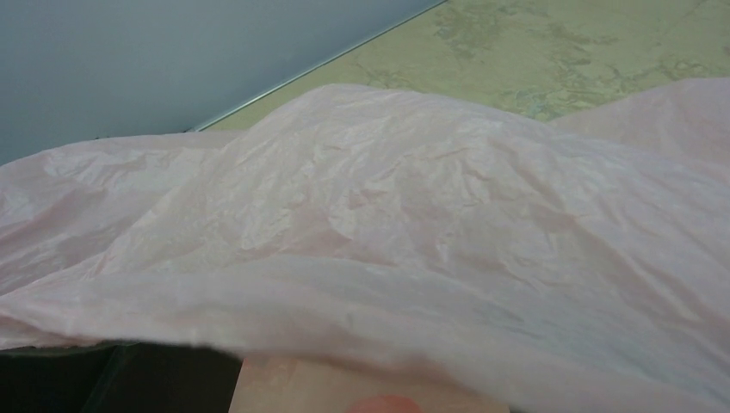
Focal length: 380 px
Prompt: At what distance from the camera does point column 652, row 179 appear? (Unit: millimetres) Leave out the unit.
Response: 237

Prompt: Depth of point column 329, row 43 minus depth of point column 385, row 214? (Unit: millimetres) Leave out the unit.
Response: 255

Prompt: Depth to point column 304, row 377, please. (Unit: millimetres) Leave out the unit.
Response: 224

Prompt: Which one's further back, point column 683, row 132 or point column 660, row 265?
Response: point column 683, row 132

